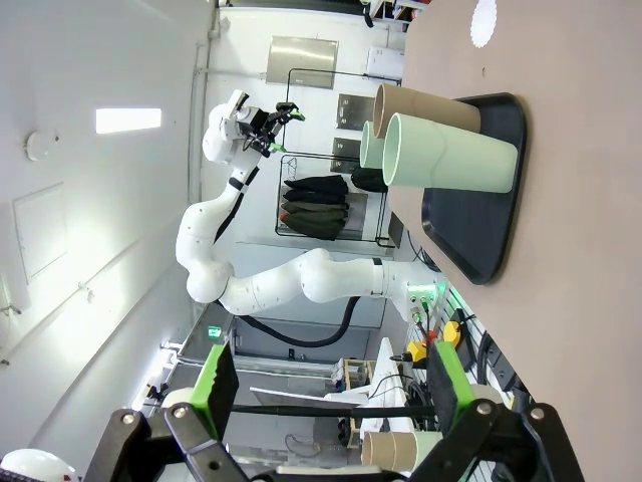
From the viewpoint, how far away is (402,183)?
40.8cm

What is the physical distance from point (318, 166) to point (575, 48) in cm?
420.6

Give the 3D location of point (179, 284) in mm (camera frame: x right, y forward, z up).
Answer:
(-1876, 4475, -437)

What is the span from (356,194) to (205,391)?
4.41m

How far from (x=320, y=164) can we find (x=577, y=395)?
4290 millimetres

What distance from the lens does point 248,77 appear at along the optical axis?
419.1cm

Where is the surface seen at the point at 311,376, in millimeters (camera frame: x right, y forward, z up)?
(-132, 3938, -1407)

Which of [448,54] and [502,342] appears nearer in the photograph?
[502,342]

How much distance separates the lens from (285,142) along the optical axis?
434.4 centimetres

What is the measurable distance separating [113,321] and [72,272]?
0.72 meters

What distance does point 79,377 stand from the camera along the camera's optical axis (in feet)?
7.06

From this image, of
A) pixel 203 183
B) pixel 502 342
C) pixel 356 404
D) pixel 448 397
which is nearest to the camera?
pixel 448 397

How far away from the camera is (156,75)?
9.906 ft

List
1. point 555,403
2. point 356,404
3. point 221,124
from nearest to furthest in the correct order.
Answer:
point 555,403
point 221,124
point 356,404

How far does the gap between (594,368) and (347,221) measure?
424.9cm

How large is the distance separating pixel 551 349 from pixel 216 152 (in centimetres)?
87.1

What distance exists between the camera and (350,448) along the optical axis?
9.472ft

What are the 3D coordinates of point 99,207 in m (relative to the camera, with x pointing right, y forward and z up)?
(-1.690, 2.383, 0.330)

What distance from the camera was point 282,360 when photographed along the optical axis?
4667 millimetres

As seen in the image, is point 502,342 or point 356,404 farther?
point 356,404

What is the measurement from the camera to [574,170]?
0.29m

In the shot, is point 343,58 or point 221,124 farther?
point 343,58

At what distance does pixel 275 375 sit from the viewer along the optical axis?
363.5 cm
